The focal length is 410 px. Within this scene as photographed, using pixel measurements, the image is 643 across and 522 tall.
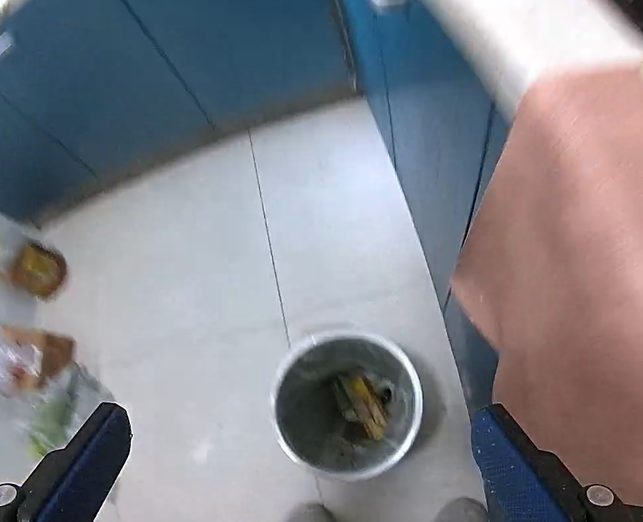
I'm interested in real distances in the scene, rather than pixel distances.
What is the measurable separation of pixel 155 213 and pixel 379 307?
2.401ft

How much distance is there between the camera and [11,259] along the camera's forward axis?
0.988 metres

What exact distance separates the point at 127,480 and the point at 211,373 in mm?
403

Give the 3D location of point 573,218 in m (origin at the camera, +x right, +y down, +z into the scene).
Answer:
(0.105, -0.019, 0.146)

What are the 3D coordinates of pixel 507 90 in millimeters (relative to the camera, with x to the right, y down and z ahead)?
(93, -86, 176)

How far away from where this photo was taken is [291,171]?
1.111 meters

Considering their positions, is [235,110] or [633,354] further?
[235,110]

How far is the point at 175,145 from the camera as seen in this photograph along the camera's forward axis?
1.135 metres

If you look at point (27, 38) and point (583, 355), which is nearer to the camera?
point (583, 355)

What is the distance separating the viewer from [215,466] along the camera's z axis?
869 mm

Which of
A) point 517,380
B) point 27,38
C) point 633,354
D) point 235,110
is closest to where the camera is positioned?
point 633,354

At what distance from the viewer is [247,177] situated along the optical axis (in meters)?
1.140

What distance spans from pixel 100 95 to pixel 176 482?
0.997 metres

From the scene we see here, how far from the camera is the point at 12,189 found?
1.030 metres

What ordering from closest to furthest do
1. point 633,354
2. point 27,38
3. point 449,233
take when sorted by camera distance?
1. point 633,354
2. point 449,233
3. point 27,38

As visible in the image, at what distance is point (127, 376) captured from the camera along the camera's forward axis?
100.5cm

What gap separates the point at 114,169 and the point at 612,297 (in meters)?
1.301

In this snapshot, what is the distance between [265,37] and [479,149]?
76.9cm

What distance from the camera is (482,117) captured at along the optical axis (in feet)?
0.816

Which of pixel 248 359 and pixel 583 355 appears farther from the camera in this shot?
pixel 248 359

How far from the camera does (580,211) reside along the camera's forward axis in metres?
0.141

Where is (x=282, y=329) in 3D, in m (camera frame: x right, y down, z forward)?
(-0.092, 0.162, 0.958)

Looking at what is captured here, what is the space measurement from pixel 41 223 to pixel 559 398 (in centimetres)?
159.1
